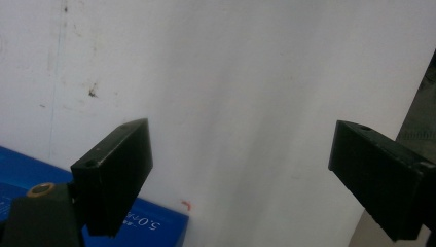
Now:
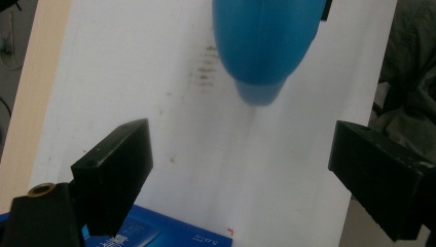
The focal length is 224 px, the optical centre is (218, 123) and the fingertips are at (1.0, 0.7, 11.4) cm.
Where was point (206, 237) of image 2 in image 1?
[143, 216]
